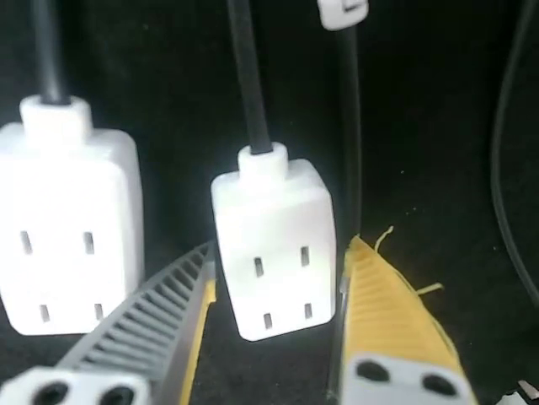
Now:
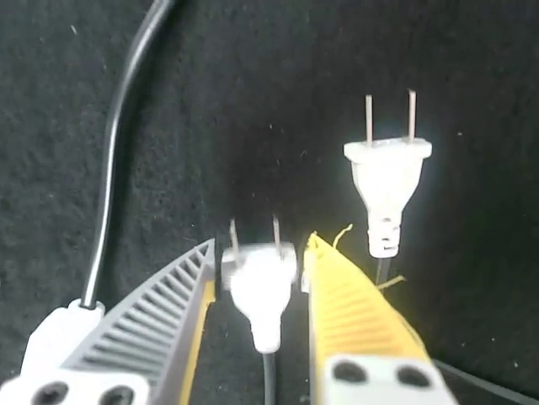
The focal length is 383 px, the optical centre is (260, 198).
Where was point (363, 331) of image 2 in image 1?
moved
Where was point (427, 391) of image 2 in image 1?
on the gripper
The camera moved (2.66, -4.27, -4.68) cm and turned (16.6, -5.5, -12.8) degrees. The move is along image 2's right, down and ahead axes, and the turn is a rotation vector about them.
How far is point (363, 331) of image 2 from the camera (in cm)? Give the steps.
Match in image 1: it moved, so can't triangulate
Depth ≈ 8.9 cm
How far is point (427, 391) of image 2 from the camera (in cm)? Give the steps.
Match in image 1: it moves with the camera, so can't triangulate
Depth ≈ 7.2 cm
